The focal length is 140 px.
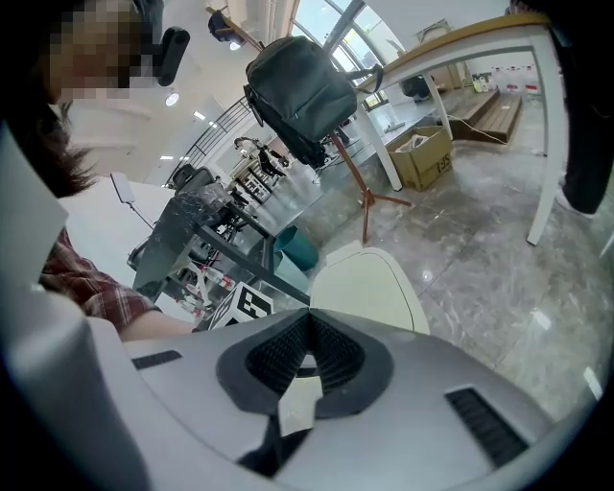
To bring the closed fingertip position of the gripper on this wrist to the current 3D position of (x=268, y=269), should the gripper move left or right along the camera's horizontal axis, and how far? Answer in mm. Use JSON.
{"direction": "left", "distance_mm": 199}

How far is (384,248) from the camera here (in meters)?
0.79

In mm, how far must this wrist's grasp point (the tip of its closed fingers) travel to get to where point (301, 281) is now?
869

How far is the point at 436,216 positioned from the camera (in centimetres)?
66.7

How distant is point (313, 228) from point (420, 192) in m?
0.85

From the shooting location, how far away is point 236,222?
2070mm

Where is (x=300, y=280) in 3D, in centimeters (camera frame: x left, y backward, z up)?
(5.8, -93.7, -26.5)

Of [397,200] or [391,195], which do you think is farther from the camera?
[391,195]

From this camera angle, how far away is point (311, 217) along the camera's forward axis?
1102mm

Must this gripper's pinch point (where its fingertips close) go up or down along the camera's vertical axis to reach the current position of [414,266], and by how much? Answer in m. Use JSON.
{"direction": "down", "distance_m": 0.071}

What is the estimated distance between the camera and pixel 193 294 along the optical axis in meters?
1.08

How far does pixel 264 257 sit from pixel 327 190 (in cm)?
66.7

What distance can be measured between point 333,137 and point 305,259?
0.78 m

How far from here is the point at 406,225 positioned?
2.554ft

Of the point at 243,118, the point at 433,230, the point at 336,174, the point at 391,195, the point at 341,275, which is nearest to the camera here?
the point at 341,275

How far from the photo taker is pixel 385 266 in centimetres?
28.4

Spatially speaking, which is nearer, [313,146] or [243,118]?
[313,146]

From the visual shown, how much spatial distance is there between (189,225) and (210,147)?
21.972ft

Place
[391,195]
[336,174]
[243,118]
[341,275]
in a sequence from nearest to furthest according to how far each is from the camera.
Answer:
1. [341,275]
2. [391,195]
3. [336,174]
4. [243,118]

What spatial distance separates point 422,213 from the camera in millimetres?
747

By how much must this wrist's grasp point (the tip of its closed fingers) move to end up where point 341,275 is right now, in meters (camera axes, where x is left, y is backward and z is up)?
(-0.082, -0.231, -0.031)

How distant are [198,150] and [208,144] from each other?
1.717ft

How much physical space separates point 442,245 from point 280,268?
2.816 ft

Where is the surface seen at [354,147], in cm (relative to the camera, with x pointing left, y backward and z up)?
(-51.1, -144.8, 106.3)

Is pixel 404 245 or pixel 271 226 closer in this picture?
pixel 404 245

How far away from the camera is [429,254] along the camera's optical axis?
23.12 inches

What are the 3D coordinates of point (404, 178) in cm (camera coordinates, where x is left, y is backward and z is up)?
(-70.4, -92.0, 45.8)
